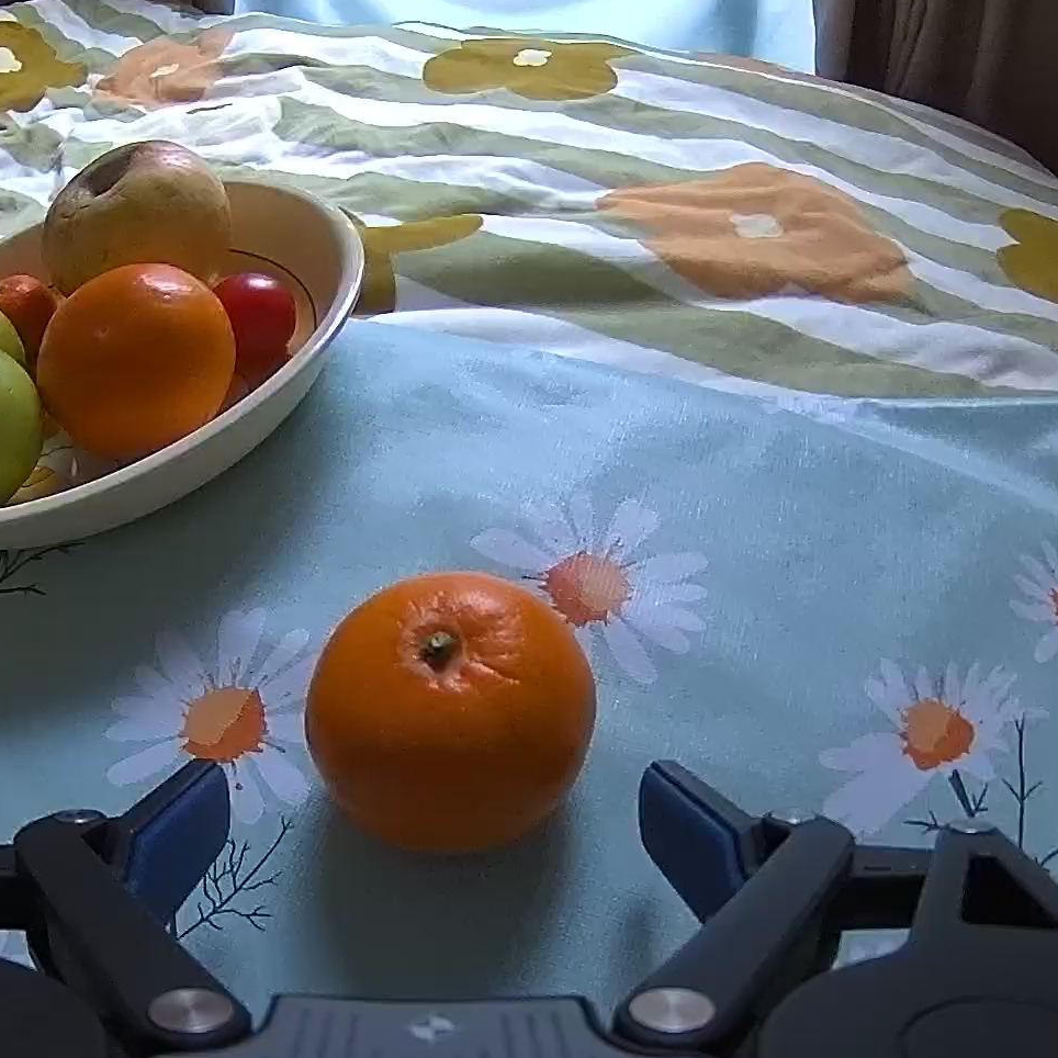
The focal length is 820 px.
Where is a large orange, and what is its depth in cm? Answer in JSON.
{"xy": [451, 709], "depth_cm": 14.0}
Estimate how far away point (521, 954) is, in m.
0.152
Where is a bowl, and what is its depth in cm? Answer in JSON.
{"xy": [308, 268], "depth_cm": 27.6}
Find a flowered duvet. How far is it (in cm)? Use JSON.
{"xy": [638, 147], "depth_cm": 74.8}
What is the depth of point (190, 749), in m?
0.187
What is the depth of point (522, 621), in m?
0.151
